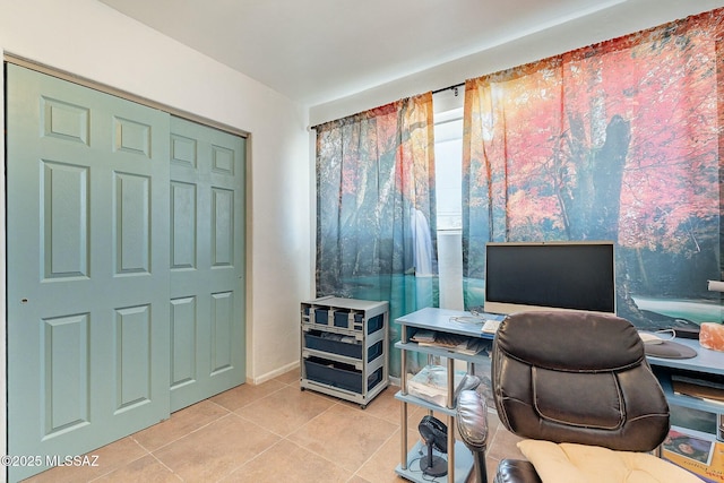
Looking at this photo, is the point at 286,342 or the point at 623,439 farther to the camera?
the point at 286,342

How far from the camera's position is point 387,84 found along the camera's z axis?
2.81 metres

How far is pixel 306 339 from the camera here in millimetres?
2732

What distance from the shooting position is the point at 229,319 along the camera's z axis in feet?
8.87

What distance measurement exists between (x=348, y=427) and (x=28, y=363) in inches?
72.3

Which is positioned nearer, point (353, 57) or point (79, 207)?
point (79, 207)

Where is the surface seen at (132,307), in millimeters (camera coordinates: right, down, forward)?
(-1480, 424, 2082)

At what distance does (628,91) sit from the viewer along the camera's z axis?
180cm

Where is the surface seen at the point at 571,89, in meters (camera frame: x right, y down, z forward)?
(1.28, -0.92, 1.96)

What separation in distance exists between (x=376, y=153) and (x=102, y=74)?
1.90 m

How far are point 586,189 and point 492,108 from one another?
81 centimetres

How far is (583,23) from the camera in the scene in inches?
77.6

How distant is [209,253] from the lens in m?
2.57

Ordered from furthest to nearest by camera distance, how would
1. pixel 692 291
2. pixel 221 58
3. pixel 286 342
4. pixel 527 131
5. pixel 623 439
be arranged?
pixel 286 342 → pixel 221 58 → pixel 527 131 → pixel 692 291 → pixel 623 439

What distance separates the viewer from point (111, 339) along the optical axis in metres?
1.99

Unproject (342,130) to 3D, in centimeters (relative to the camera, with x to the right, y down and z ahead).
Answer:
(-19, -104, 302)

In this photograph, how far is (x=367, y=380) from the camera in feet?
8.02

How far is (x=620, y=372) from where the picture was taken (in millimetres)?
1179

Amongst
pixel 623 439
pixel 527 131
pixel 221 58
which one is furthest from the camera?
pixel 221 58

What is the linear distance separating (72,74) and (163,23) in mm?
631

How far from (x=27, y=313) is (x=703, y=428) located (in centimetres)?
357

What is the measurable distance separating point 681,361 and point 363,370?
5.83 feet

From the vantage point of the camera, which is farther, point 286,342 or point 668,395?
point 286,342
